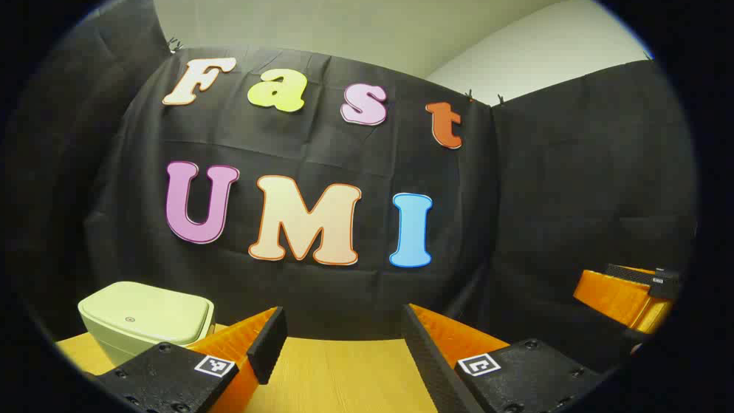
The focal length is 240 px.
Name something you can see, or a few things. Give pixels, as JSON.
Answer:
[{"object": "pale green garbage bin", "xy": [145, 316]}]

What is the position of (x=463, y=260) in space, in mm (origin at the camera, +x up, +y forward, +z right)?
(-227, 809, 362)

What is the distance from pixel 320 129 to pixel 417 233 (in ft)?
1.744

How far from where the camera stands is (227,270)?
62.6 cm

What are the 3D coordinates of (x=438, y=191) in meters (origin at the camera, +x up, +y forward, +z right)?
(0.062, 0.859, 0.272)

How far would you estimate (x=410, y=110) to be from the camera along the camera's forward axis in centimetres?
88.5

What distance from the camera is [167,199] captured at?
583 mm

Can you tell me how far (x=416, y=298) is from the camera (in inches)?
30.33

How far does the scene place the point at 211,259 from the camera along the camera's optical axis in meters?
0.615

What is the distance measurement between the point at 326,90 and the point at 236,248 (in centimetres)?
72.4

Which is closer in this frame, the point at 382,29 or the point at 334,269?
the point at 334,269

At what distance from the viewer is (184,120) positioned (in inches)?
24.09

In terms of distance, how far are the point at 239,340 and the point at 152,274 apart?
83.2cm

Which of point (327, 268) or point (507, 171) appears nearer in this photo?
point (327, 268)

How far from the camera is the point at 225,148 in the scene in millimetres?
657

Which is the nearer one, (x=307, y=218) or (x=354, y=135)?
(x=307, y=218)

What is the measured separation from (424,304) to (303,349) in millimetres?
450

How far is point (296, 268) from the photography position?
2.254ft
